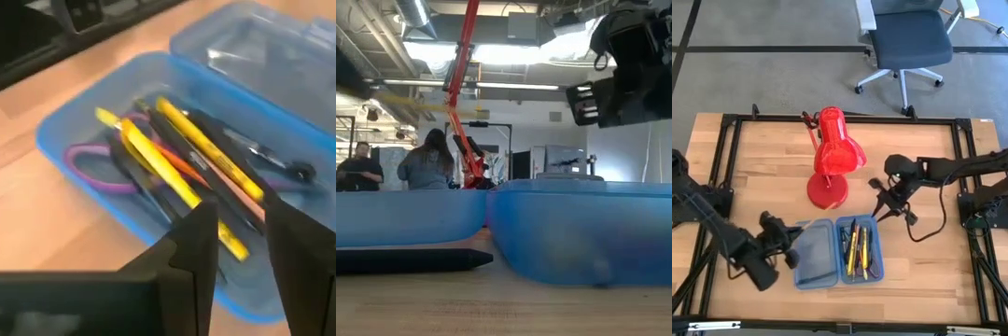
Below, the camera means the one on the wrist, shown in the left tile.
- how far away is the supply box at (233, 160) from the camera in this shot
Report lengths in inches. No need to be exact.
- about 9 in
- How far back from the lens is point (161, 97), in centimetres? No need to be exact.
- about 29 cm
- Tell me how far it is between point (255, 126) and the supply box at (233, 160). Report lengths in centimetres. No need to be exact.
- about 5 cm
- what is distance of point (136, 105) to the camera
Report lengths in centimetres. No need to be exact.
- about 29 cm
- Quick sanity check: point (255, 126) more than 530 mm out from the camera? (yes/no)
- no
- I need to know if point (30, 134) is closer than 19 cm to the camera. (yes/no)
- no
